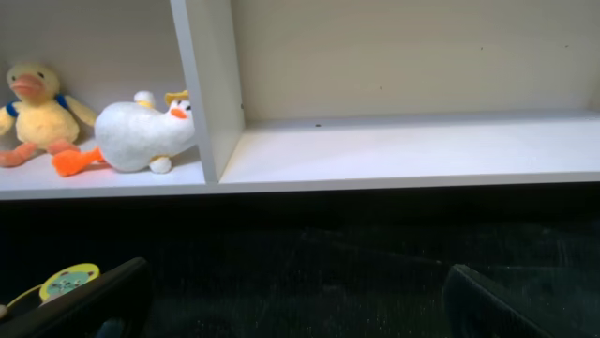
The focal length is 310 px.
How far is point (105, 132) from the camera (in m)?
0.32
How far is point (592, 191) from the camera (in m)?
0.41
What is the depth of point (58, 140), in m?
0.39
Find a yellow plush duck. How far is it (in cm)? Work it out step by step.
Pixel: (47, 125)
Edges: (48, 69), (48, 151)
Size in pixels = 151 − 69 = 82 px
Physical size ≈ 10.6 cm
Depth = focal length × physical size / size in pixels = 310 × 10.6 / 82 = 40.1 cm
